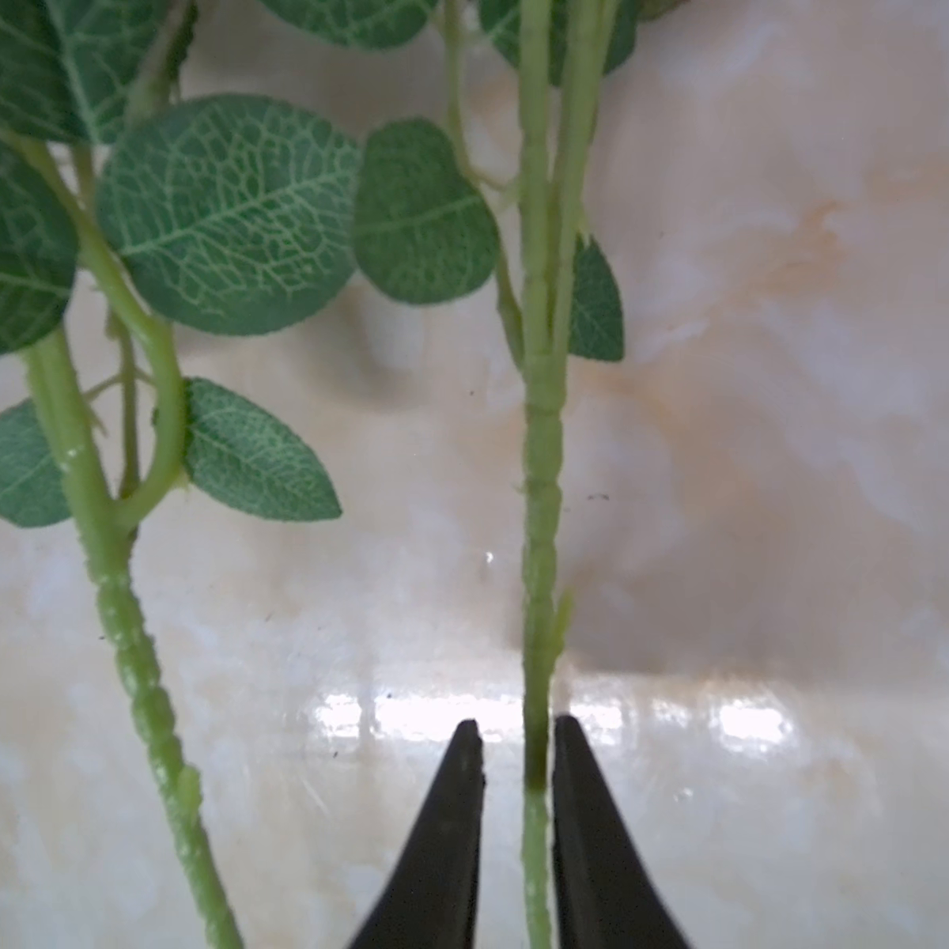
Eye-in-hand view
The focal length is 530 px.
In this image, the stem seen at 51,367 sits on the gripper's left.
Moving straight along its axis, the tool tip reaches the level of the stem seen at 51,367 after five millimetres.
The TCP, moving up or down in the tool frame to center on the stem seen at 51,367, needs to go sixty-six millimetres up.
